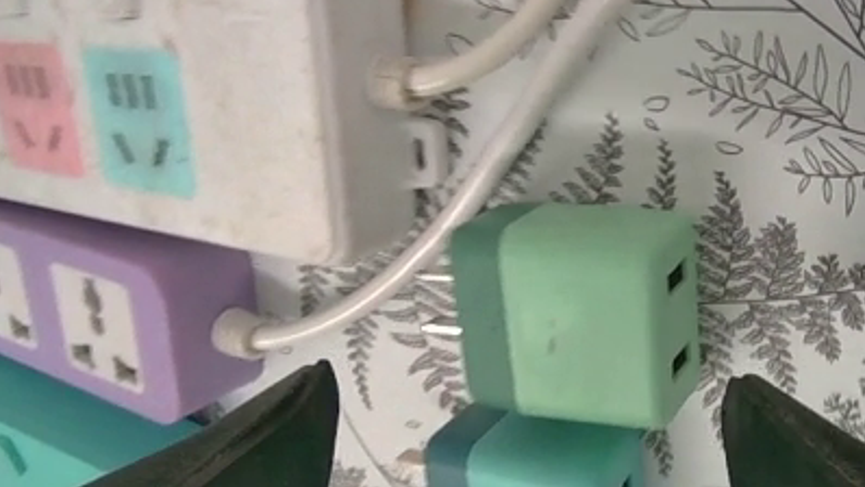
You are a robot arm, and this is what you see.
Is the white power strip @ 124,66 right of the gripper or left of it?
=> left
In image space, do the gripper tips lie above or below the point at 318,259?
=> below
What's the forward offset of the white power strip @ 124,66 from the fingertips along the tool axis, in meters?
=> 0.083 m
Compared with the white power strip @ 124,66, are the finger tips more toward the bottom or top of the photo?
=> bottom
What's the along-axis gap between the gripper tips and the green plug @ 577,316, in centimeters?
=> 1.8 cm
